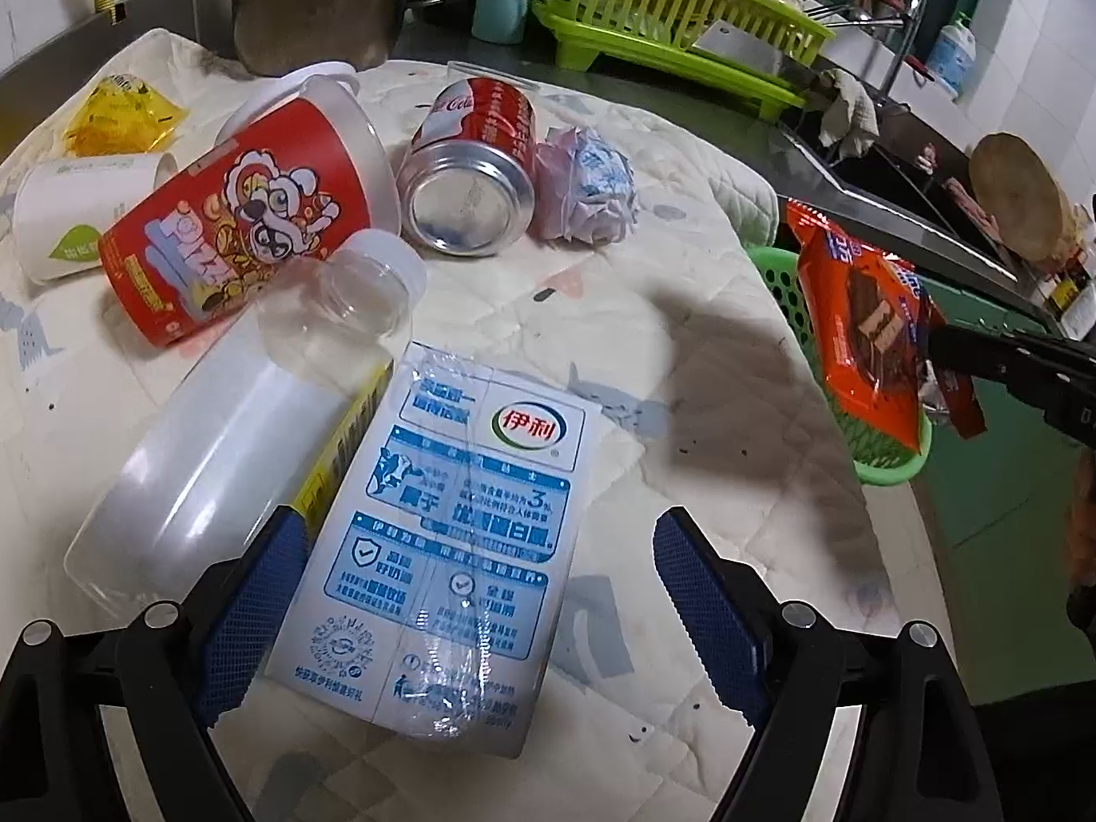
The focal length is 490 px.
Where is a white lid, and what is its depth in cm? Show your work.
Position in the image: (373, 244)
Endpoints: (355, 231), (425, 289)
Size in pixels = √((425 − 355)² + (289 − 231)²) = 91 px
Actual size ≈ 3.6 cm
Depth = focal length × actual size ÷ size in pixels = 490 × 3.6 ÷ 91 = 19.4 cm
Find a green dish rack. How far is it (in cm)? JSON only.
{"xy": [639, 6], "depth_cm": 41.2}
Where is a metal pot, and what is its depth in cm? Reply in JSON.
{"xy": [288, 24], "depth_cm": 31.8}
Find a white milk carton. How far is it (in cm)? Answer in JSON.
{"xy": [422, 616], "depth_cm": 10.6}
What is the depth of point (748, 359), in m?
0.228
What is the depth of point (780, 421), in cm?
20.7
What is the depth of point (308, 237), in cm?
17.7
